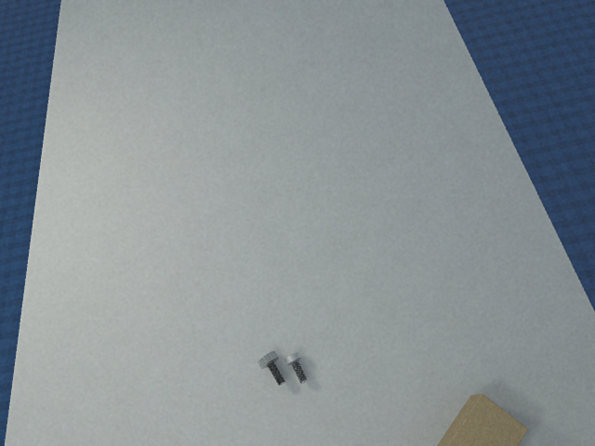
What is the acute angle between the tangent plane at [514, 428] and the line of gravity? ~90°
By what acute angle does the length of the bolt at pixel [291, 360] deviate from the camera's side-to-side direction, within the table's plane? ~62°
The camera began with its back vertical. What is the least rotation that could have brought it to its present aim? ~64°
